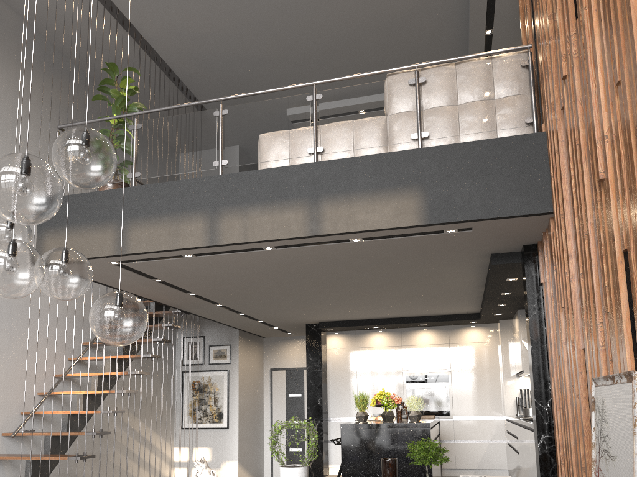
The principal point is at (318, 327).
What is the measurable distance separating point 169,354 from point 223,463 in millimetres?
2062

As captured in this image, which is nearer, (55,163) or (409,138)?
(55,163)

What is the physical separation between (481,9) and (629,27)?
4.89 meters

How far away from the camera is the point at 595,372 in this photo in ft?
9.28

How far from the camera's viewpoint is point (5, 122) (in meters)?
6.12

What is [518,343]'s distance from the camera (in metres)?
7.33

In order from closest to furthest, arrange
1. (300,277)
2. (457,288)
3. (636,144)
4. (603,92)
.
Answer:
(636,144) → (603,92) → (300,277) → (457,288)

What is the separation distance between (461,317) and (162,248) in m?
4.91

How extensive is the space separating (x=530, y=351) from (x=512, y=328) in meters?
3.70

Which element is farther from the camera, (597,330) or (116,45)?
(116,45)

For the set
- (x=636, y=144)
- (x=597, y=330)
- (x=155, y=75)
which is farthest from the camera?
(x=155, y=75)

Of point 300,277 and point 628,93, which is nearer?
point 628,93

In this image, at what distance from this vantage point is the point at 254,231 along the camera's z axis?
4.36 metres

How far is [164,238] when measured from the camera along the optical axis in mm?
4557

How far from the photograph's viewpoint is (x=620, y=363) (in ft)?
8.00

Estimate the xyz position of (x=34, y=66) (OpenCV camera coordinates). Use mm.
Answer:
(-3448, -3172, 6610)

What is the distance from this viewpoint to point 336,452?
8697 millimetres

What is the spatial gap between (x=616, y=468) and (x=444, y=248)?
2.62 m

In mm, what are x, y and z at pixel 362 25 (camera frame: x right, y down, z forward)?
(539, -3705, 6687)

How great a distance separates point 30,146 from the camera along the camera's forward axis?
255 inches

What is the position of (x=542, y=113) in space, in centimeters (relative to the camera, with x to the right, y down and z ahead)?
(166, -158, 403)

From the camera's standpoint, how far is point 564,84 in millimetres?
3210

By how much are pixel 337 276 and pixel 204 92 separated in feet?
14.1
